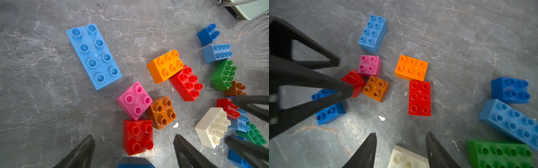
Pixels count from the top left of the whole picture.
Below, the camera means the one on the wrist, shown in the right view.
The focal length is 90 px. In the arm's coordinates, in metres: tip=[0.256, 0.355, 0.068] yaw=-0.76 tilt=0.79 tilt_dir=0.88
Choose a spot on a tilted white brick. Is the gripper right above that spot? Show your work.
Tilted white brick: at (407, 157)
Where the gripper would land: (403, 130)
Gap right in the picture ≈ 0.006 m
Gap up in the picture ≈ -0.027 m
Picture right, in the arm's axes = (cos(yaw), sin(yaw)) = (cos(-0.76), sin(-0.76)) = (0.725, -0.689)
Picture up, in the arm's axes = (-sin(yaw), cos(yaw)) = (0.689, 0.725)
Move = gap right · picture right + gap up · picture up = 0.006 · (0.725, -0.689) + (-0.027) · (0.689, 0.725) = (-0.014, -0.024) m
Goal = tip + move = (0.256, 0.355) + (-0.014, -0.024) = (0.242, 0.331) m
Length of the move = √((-0.014)² + (-0.024)²) = 0.028 m
Lined up (within 0.02 m)? 0.028 ≥ 0.02, so no
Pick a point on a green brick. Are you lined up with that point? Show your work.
Green brick: at (500, 154)
Where the gripper would land: (403, 130)
Gap right in the picture ≈ 0.120 m
Gap up in the picture ≈ -0.020 m
Picture right, in the arm's axes = (cos(yaw), sin(yaw)) = (cos(-0.76), sin(-0.76)) = (0.725, -0.689)
Picture up, in the arm's axes = (-sin(yaw), cos(yaw)) = (0.689, 0.725)
Move = gap right · picture right + gap up · picture up = 0.120 · (0.725, -0.689) + (-0.020) · (0.689, 0.725) = (0.073, -0.097) m
Goal = tip + move = (0.256, 0.355) + (0.073, -0.097) = (0.329, 0.258) m
Length of the move = √(0.073² + (-0.097)²) = 0.121 m
Lined up (within 0.02 m)? 0.121 ≥ 0.02, so no
